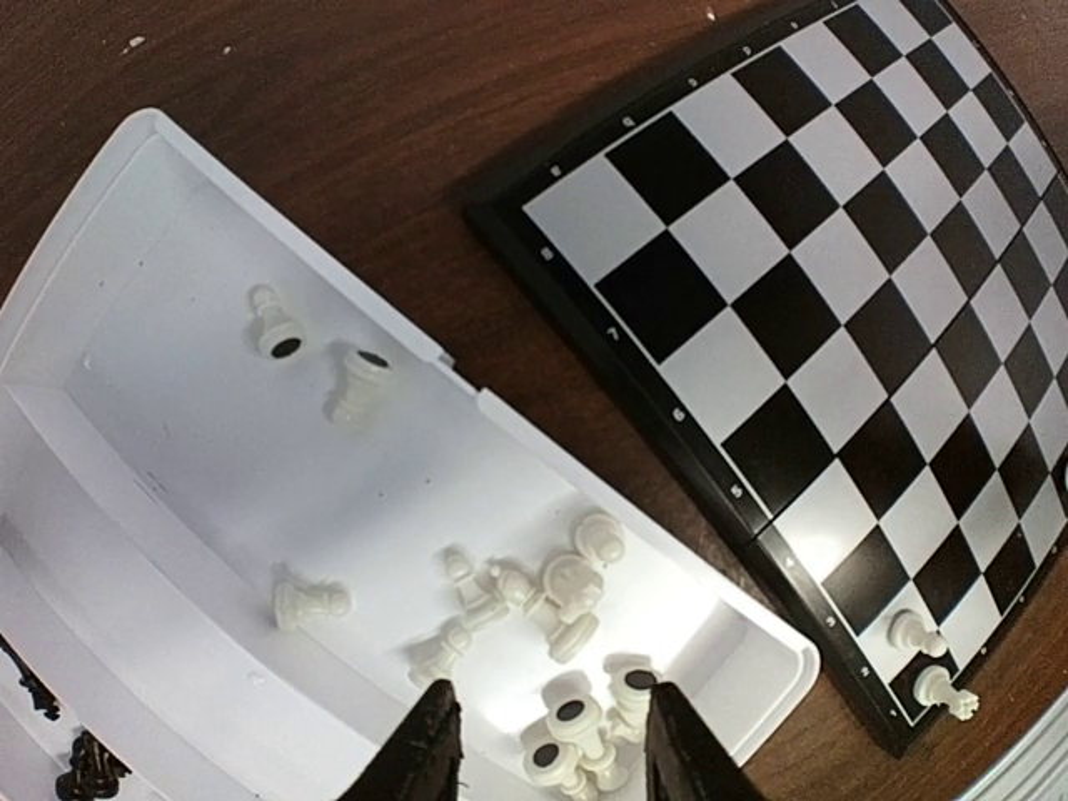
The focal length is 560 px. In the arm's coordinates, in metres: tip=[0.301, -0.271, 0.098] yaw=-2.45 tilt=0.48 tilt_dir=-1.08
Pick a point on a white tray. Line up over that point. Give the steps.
White tray: pixel (176, 466)
Going straight down, the gripper lands at: (530, 597)
Offset right in the picture ≈ -0.124 m
Offset up in the picture ≈ 0.039 m
Picture right, in the arm's axes = (cos(yaw), sin(yaw)) = (cos(-2.45), sin(-2.45)) = (-0.770, -0.638)
Picture up, in the arm's axes = (-sin(yaw), cos(yaw)) = (0.638, -0.770)
Move = offset right × picture right + offset up × picture up = -0.124 × (-0.770, -0.638) + 0.039 × (0.638, -0.770) = (0.120, 0.049) m
Goal = tip + move = (0.301, -0.271) + (0.120, 0.049) = (0.421, -0.222) m
Distance to move = √(0.120² + 0.049²) = 0.130 m
Already lined up (within 0.02 m)? 0.130 ≥ 0.02, so no
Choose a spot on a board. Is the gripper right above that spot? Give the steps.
Board: pixel (798, 249)
Going straight down, the gripper lands at: (530, 597)
Offset right in the picture ≈ 0.090 m
Offset up in the picture ≈ 0.114 m
Picture right, in the arm's axes = (cos(yaw), sin(yaw)) = (cos(-2.45), sin(-2.45)) = (-0.770, -0.638)
Picture up, in the arm's axes = (-sin(yaw), cos(yaw)) = (0.638, -0.770)
Move = offset right × picture right + offset up × picture up = 0.090 × (-0.770, -0.638) + 0.114 × (0.638, -0.770) = (0.003, -0.145) m
Goal = tip + move = (0.301, -0.271) + (0.003, -0.145) = (0.304, -0.416) m
Distance to move = √(0.003² + (-0.145)²) = 0.145 m
Lined up (within 0.02 m)? 0.145 ≥ 0.02, so no
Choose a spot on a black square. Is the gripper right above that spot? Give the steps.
Black square: pixel (658, 291)
Going straight down, the gripper lands at: (530, 597)
Offset right in the picture ≈ 0.039 m
Offset up in the picture ≈ 0.095 m
Picture right, in the arm's axes = (cos(yaw), sin(yaw)) = (cos(-2.45), sin(-2.45)) = (-0.770, -0.638)
Picture up, in the arm's axes = (-sin(yaw), cos(yaw)) = (0.638, -0.770)
Move = offset right × picture right + offset up × picture up = 0.039 × (-0.770, -0.638) + 0.095 × (0.638, -0.770) = (0.031, -0.098) m
Goal = tip + move = (0.301, -0.271) + (0.031, -0.098) = (0.332, -0.369) m
Distance to move = √(0.031² + (-0.098)²) = 0.103 m
Lined up (within 0.02 m)? 0.103 ≥ 0.02, so no
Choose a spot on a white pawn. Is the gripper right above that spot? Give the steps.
White pawn: pixel (931, 688)
Going straight down, the gripper lands at: (530, 597)
Offset right in the picture ≈ 0.160 m
Offset up in the picture ≈ -0.053 m
Picture right, in the arm's axes = (cos(yaw), sin(yaw)) = (cos(-2.45), sin(-2.45)) = (-0.770, -0.638)
Picture up, in the arm's axes = (-sin(yaw), cos(yaw)) = (0.638, -0.770)
Move = offset right × picture right + offset up × picture up = 0.160 × (-0.770, -0.638) + (-0.053) × (0.638, -0.770) = (-0.157, -0.061) m
Goal = tip + move = (0.301, -0.271) + (-0.157, -0.061) = (0.144, -0.332) m
Distance to move = √((-0.157)² + (-0.061)²) = 0.168 m
Lined up (within 0.02 m)? 0.168 ≥ 0.02, so no
